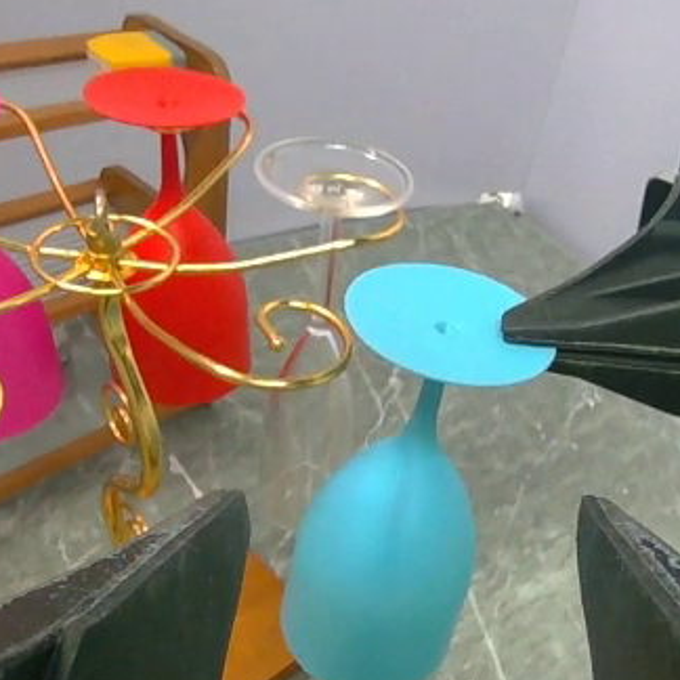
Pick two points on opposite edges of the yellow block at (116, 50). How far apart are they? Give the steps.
Real size ~ 4.8 cm
Edges: (89, 53), (166, 47)
Size in pixels = sqrt((166 - 89)**2 + (53 - 47)**2) = 77 px
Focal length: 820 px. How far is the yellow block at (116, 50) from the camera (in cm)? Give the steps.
Distance from the camera = focal length * real size / size in pixels = 820 * 4.8 / 77 = 51.1 cm
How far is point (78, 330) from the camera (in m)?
0.772
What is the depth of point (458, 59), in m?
0.990
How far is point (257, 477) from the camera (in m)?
0.686
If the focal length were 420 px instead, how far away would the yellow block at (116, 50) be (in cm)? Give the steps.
Distance from the camera = focal length * real size / size in pixels = 420 * 4.8 / 77 = 26.2 cm
